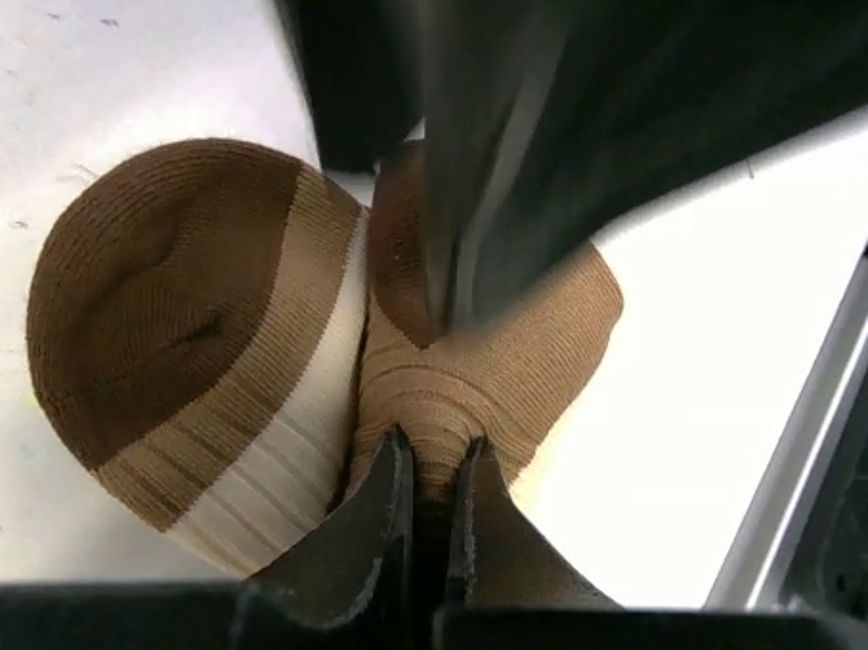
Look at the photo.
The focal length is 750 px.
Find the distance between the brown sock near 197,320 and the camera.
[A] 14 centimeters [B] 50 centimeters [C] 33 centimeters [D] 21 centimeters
A
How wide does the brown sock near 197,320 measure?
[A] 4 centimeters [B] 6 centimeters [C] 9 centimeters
B
